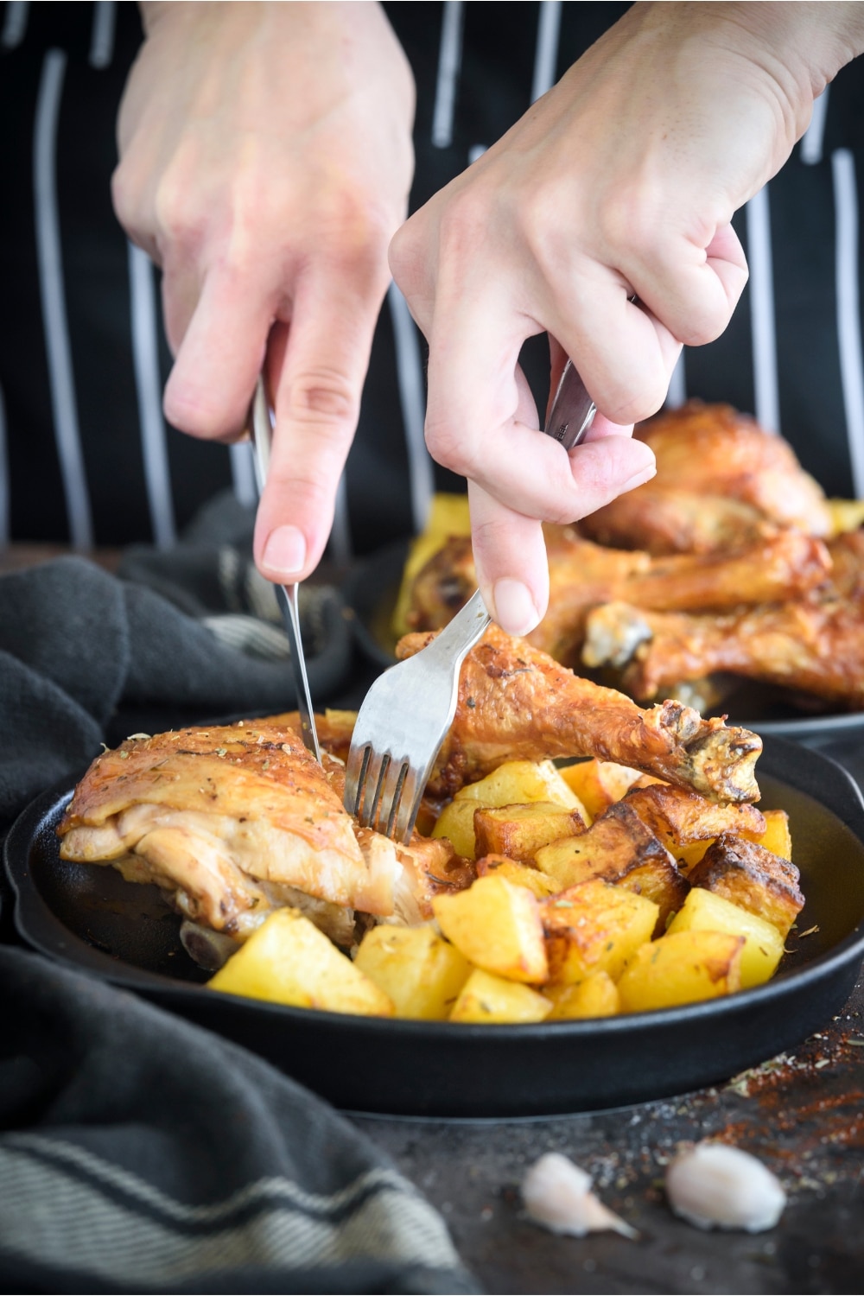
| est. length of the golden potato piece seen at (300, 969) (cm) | 4 |
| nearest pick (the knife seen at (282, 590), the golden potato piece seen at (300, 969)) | golden potato piece |
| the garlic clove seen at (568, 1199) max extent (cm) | 3 |
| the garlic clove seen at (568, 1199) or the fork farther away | fork |
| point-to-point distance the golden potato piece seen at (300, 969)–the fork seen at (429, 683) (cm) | 9 |
